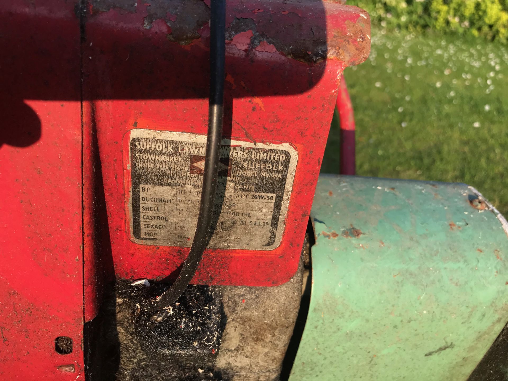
| depth to the tarnished nameplate | 26.6 cm |
| closer: pixel 11,67 or pixel 235,266 | Pixel 11,67 |
| lens-to-pixel 9,304 distance | 27.1 cm |
| pixel 286,200 depth value | 27.7 cm |
